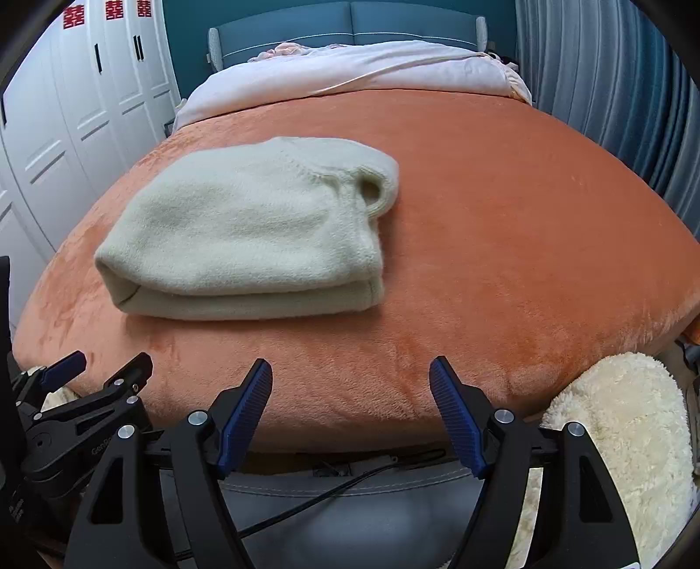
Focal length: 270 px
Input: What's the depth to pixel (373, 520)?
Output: 124 millimetres
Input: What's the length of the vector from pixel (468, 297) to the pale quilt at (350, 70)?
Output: 1038 millimetres
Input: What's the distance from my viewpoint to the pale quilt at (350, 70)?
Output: 771 millimetres
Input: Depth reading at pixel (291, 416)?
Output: 158 millimetres
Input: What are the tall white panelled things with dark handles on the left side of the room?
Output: wardrobe doors
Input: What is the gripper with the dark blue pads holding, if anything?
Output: nothing
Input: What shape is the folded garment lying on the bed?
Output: It is roughly rectangular, with rounded corners.
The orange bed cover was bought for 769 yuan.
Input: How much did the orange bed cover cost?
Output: 769 yuan
